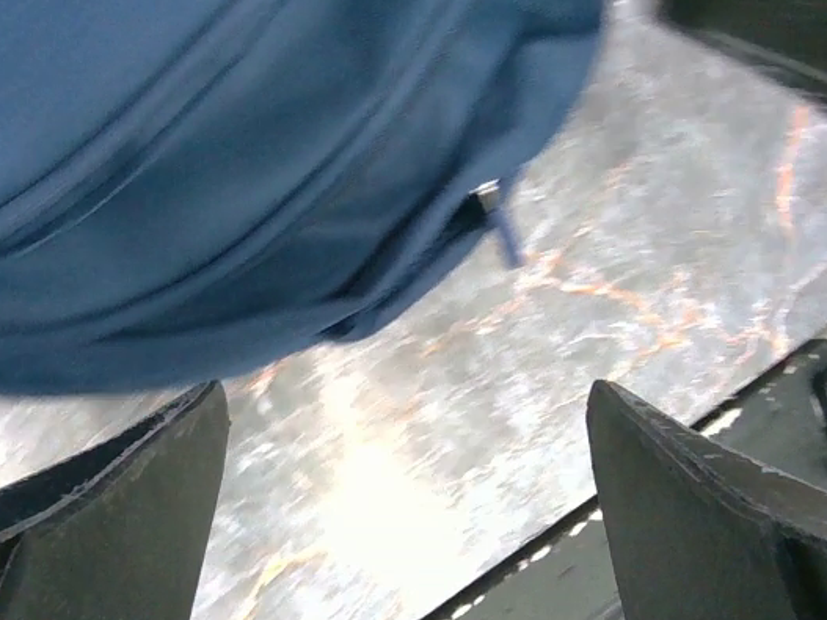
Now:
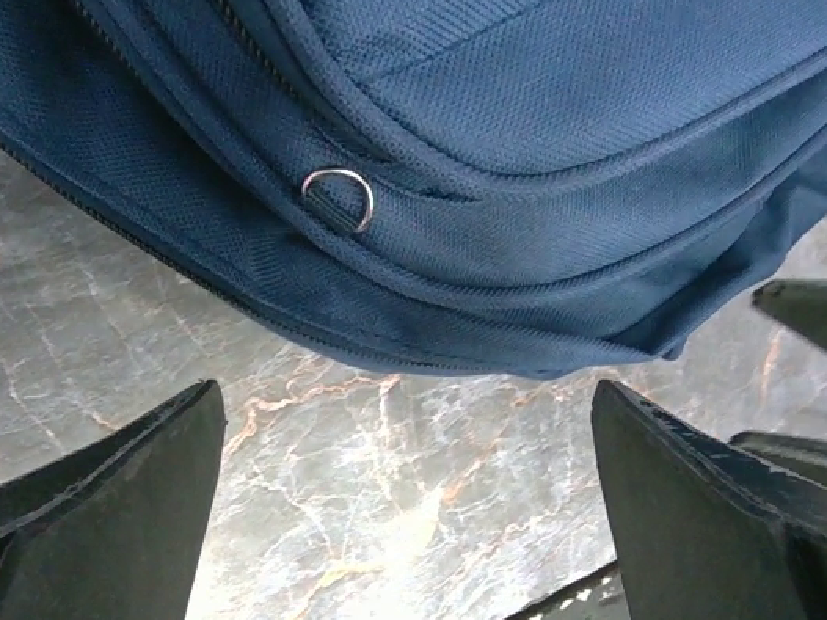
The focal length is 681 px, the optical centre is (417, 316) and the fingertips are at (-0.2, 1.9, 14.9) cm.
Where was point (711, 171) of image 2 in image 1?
[304, 111]
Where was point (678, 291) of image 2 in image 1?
[407, 211]
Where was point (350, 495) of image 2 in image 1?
[261, 496]
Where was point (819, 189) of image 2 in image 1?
[559, 33]
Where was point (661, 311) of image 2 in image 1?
[388, 239]
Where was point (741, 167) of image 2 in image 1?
[361, 81]
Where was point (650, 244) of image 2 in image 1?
[270, 207]
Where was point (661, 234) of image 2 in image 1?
[277, 195]
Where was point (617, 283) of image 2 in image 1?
[278, 245]
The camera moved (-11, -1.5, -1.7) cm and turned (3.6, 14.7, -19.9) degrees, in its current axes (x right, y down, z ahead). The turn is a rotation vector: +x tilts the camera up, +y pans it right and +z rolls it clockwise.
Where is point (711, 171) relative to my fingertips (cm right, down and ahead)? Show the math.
Match in image 1: (304, 111)
Lens distortion: small
Corrected for the turn = (304, 111) rotated by (-3.6, -14.7, 19.9) degrees = (196, 87)
Parallax in x = 196 − 711 = -515 px
Pixels from centre = 196 − 417 = -221 px
Depth = (focal length × move right − pixels from centre × move ahead) ÷ parallax = (681 × (-11) − (-221) × (-1.7)) ÷ (-515) = (-7491 − 375.7) ÷ (-515) = -7866.7 ÷ (-515) = 15.3 cm
Right of the camera = (x − centre x) × depth ÷ focal length = (711 − 417) × 15.3 ÷ 681 = 6.6 cm
Down from the camera = (y − centre y) × depth ÷ focal length = (171 − 316) × 15.3 ÷ 681 = -3.3 cm
From the fingertips = (right, down, depth) − fingertips = (6.6, -3.3, 15.3) − (-0.2, 1.9, 14.9) = (6.8, -5.2, 0.4) cm
Between the fingers? no
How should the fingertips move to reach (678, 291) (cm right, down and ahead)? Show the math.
Match in image 1: (407, 211)
Lens distortion: small
Corrected for the turn = (407, 211) rotated by (-3.6, -14.7, 19.9) degrees = (263, 224)
Parallax in x = 263 − 678 = -415 px
Pixels from centre = 263 − 417 = -154 px
Depth = (focal length × move right − pixels from centre × move ahead) ÷ parallax = (681 × (-11) − (-154) × (-1.7)) ÷ (-415) = (-7491 − 261.8) ÷ (-415) = -7752.8 ÷ (-415) = 18.7 cm
Right of the camera = (x − centre x) × depth ÷ focal length = (678 − 417) × 18.7 ÷ 681 = 7.2 cm
Down from the camera = (y − centre y) × depth ÷ focal length = (291 − 316) × 18.7 ÷ 681 = -0.7 cm
From the fingertips = (right, down, depth) − fingertips = (7.2, -0.7, 18.7) − (-0.2, 1.9, 14.9) = (7.4, -2.6, 3.8) cm
Between the fingers? no
